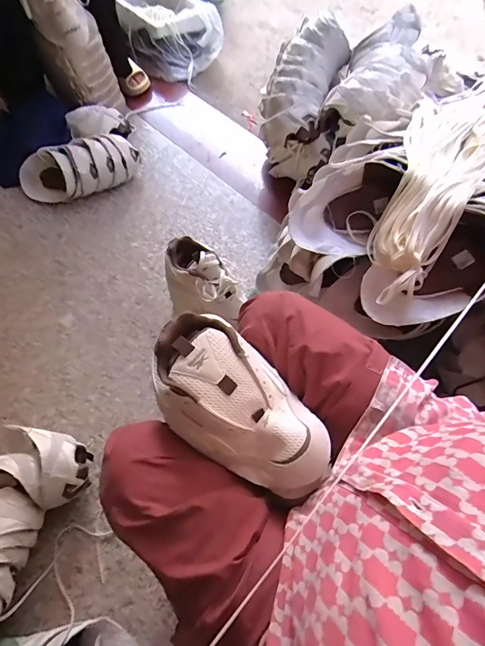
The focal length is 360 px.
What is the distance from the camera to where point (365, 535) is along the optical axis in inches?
10.28

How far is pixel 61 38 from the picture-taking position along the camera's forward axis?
1019 millimetres

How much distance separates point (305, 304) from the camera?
0.501m

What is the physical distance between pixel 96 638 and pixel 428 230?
0.918 meters

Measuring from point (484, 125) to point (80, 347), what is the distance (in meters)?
0.997

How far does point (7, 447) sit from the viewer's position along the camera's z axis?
2.653 feet

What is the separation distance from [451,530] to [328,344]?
265mm

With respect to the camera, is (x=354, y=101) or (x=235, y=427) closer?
(x=235, y=427)

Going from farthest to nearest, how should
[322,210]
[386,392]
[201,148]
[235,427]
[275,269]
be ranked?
1. [201,148]
2. [275,269]
3. [322,210]
4. [386,392]
5. [235,427]

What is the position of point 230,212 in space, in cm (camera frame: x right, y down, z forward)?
(-3.6, -34.4, 112.9)

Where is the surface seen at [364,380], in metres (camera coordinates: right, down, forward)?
(0.147, 0.069, 0.437)

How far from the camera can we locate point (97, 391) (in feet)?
2.876

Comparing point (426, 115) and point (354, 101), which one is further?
point (354, 101)

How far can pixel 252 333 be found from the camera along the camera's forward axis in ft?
1.612

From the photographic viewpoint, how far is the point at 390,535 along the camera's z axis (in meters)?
0.247

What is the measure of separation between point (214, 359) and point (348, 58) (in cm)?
103.3

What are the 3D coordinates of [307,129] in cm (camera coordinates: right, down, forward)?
(16.8, -49.7, 93.6)

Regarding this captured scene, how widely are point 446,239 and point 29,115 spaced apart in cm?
129.9

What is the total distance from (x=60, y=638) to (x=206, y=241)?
92.7 centimetres

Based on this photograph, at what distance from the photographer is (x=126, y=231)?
109.5cm

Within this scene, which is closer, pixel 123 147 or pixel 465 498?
pixel 465 498

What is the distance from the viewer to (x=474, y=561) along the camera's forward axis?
0.184 m

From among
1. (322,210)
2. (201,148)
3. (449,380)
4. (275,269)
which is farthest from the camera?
(201,148)
